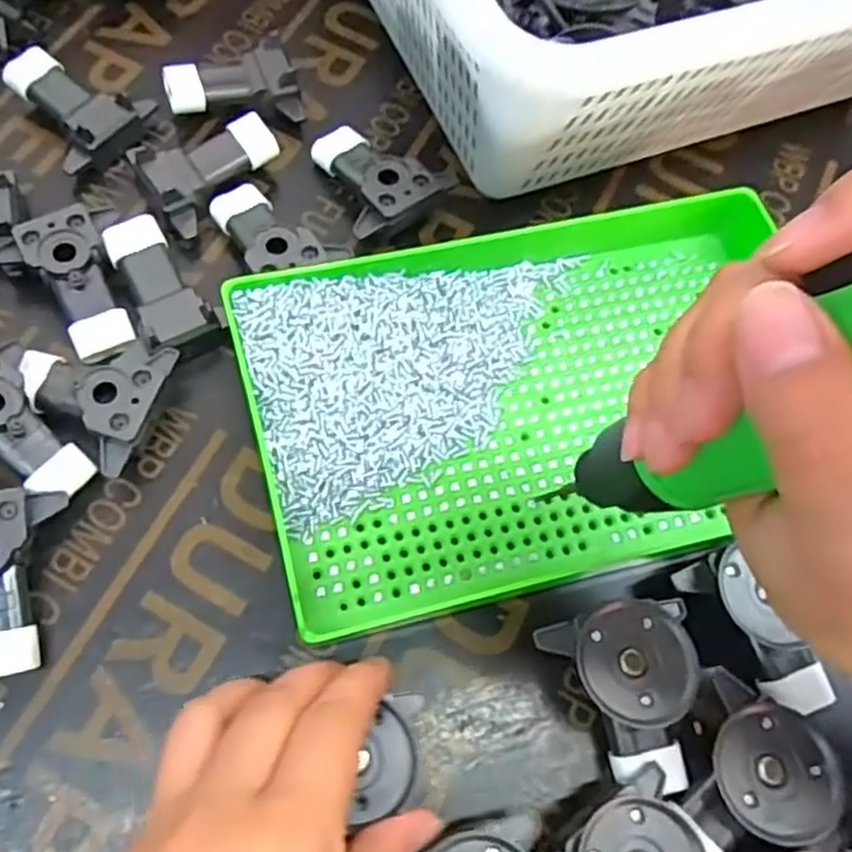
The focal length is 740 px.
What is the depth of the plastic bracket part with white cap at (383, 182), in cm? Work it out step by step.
Edges: (341, 125), (399, 231)
Actual size ~ 5.9 cm
Size in pixels = sqrt((399 - 341)**2 + (231 - 125)**2) = 121 px
Distance = focal length * actual size / size in pixels = 740 * 5.9 / 121 = 36.1 cm
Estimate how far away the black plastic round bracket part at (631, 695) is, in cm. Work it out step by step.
Edges: (619, 600), (619, 783)
Actual size ~ 6.6 cm
Size in pixels = 783 - 600 = 183 px
Distance = focal length * actual size / size in pixels = 740 * 6.6 / 183 = 26.7 cm
